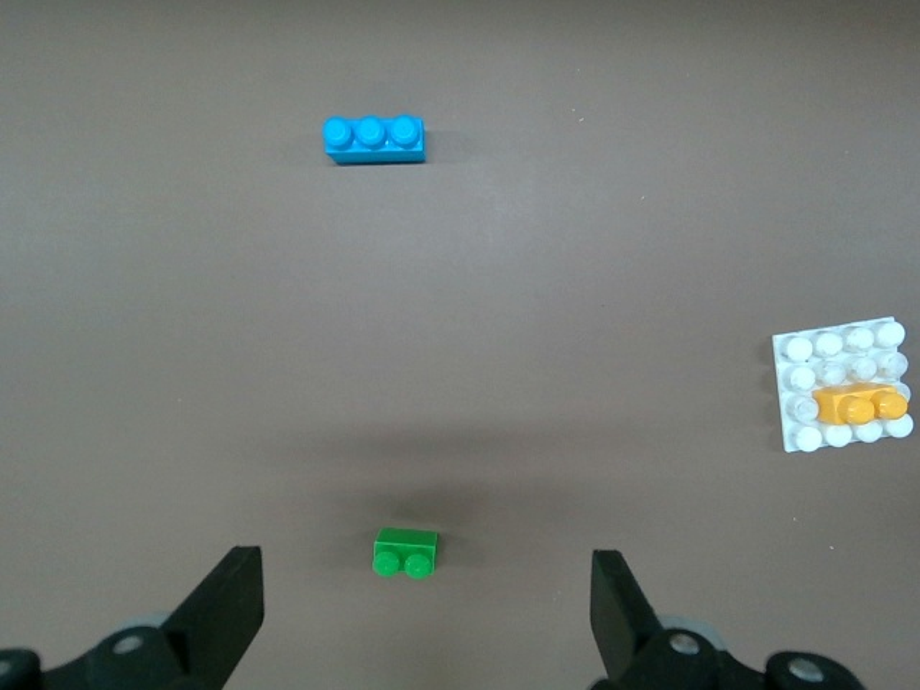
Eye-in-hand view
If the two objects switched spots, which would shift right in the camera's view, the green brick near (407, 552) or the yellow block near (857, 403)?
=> the green brick
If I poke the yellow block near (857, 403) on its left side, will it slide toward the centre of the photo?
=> no
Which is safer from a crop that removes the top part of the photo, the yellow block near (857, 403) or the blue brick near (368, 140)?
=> the yellow block
